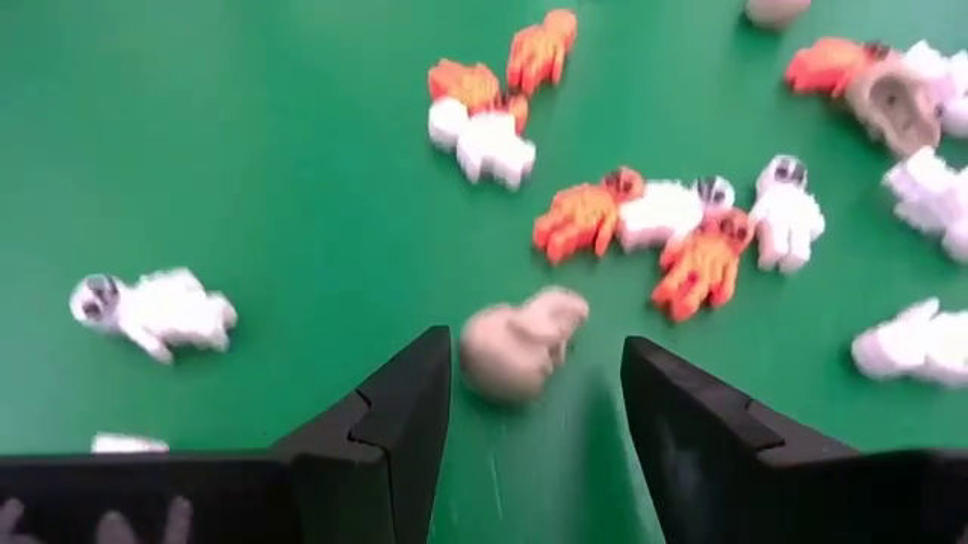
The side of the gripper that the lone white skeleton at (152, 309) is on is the left.
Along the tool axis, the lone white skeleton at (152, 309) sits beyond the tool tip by 10 millimetres.
